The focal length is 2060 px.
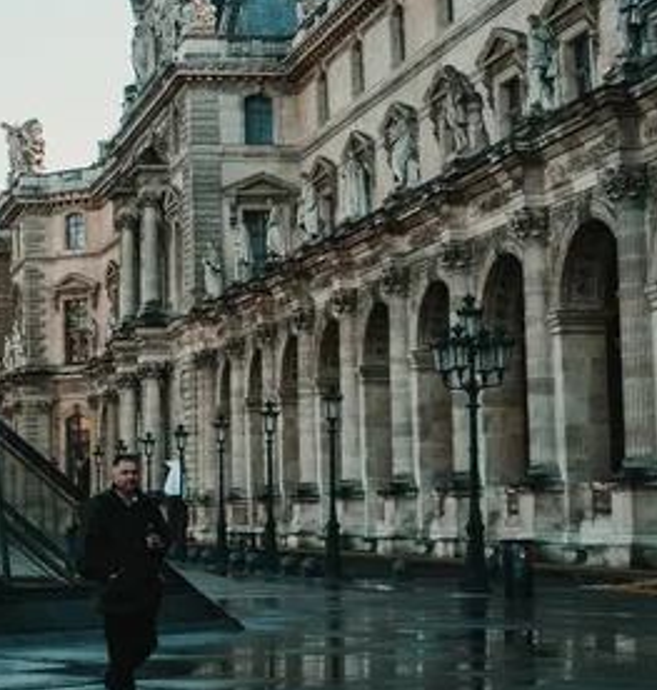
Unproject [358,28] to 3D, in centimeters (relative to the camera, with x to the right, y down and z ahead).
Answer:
(87, -908, 5913)

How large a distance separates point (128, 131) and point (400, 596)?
49.2 m

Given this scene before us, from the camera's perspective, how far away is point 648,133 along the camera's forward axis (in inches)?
1392

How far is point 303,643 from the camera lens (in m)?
20.1

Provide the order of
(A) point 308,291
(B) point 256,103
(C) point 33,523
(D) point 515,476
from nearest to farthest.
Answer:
1. (C) point 33,523
2. (D) point 515,476
3. (A) point 308,291
4. (B) point 256,103

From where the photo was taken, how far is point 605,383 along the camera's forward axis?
3886cm

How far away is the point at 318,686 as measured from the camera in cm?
1560

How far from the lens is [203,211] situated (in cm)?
6600

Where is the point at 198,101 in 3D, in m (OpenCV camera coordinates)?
(-4.14, -7.78, 65.58)

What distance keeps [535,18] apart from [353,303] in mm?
12319

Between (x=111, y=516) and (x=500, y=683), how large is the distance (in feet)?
12.9

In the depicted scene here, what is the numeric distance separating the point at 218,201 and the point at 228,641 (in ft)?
151

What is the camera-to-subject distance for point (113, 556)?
1304 cm

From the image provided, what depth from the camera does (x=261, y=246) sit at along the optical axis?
2601 inches

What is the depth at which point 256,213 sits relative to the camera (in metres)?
66.2

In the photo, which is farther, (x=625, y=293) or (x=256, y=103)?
(x=256, y=103)

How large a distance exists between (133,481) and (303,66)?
5215 cm

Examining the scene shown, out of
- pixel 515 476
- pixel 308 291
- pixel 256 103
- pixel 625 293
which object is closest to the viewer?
pixel 625 293

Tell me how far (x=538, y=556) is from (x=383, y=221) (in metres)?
11.1

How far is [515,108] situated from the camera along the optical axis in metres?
47.4

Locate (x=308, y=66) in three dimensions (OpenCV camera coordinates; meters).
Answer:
(-0.61, -8.70, 64.28)

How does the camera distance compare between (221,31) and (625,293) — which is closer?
(625,293)

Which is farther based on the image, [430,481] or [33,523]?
[430,481]
